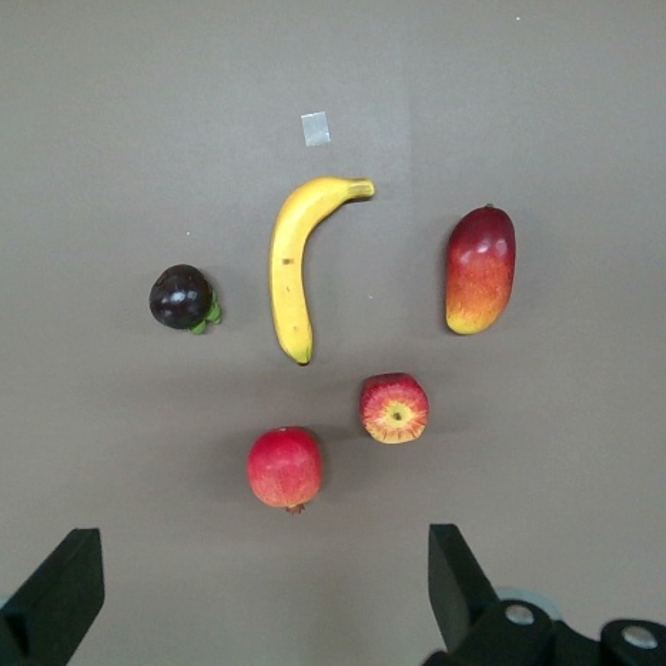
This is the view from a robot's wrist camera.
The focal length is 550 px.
Measure the width of the round red pomegranate at (285, 458) from the image.
Answer: 73 mm
Edge to edge, how wide is the apple at (392, 398)?
Answer: 65 mm
Report the depth value at the banana at (320, 196).
Answer: 516 mm
Find the depth of the round red pomegranate at (285, 458).
Answer: 536 mm
